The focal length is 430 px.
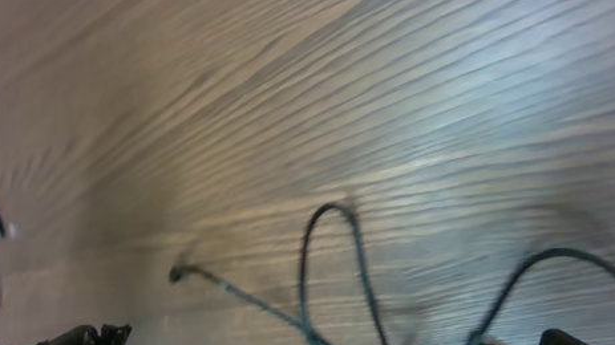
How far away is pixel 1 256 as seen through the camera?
1.785 ft

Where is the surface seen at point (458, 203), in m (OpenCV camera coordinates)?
(0.102, 0.021, 0.286)

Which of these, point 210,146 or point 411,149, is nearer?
point 411,149

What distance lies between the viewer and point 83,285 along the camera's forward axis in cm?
47.9

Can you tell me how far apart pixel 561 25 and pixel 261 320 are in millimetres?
312

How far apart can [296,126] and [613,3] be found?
21.4cm

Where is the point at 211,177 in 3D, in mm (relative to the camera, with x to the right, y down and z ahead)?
(-83, 4, 380)

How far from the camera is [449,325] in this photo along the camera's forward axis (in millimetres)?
297

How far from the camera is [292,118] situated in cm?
33.7

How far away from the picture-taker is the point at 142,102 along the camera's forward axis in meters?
0.407

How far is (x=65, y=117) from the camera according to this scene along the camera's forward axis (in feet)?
1.506

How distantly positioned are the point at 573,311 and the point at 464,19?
198 millimetres

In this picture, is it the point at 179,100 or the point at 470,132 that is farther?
the point at 179,100

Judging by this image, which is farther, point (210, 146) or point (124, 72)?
point (124, 72)

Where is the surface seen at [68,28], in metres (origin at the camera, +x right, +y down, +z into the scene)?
(-0.237, -0.143, 0.442)

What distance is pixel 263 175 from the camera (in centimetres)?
35.5

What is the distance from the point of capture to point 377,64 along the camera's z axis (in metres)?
0.302

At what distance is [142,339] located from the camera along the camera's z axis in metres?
0.444

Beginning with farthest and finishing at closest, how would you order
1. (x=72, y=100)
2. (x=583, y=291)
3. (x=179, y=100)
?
(x=72, y=100), (x=179, y=100), (x=583, y=291)

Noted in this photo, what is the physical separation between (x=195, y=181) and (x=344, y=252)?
151 mm

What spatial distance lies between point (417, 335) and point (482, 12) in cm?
22.5

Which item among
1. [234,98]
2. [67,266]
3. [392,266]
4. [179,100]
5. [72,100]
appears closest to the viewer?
[392,266]

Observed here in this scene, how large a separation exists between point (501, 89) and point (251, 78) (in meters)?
0.187
